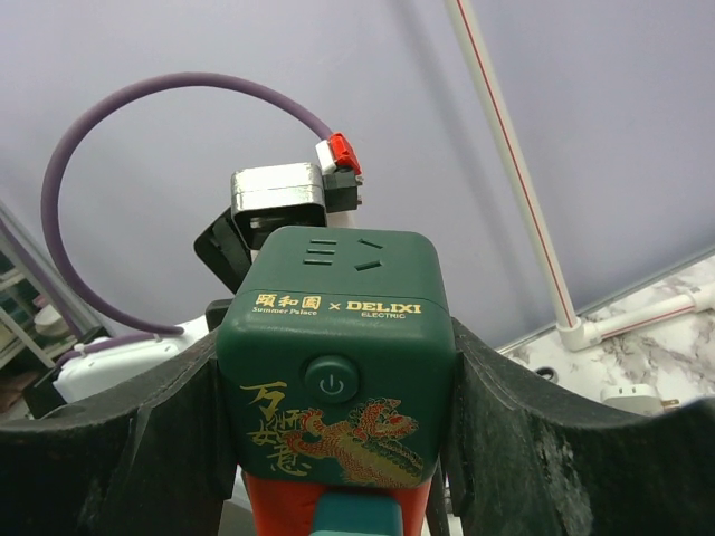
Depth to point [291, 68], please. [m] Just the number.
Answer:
0.561
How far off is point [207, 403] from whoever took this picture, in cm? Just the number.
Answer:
10.3
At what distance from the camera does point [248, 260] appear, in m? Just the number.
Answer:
0.286
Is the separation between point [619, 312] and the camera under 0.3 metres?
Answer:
No
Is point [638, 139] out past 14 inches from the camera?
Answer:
Yes
